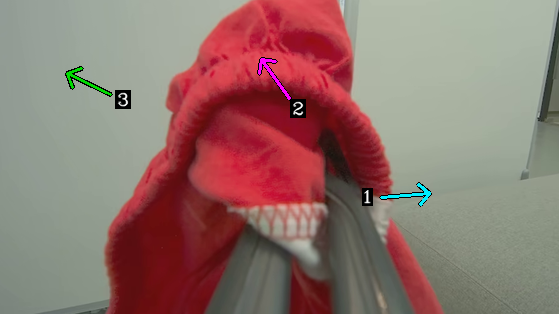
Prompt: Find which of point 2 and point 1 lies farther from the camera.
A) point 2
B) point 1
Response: B) point 1

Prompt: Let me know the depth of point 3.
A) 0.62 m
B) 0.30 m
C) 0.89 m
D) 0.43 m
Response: A) 0.62 m

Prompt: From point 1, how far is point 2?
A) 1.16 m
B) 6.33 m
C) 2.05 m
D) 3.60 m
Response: A) 1.16 m

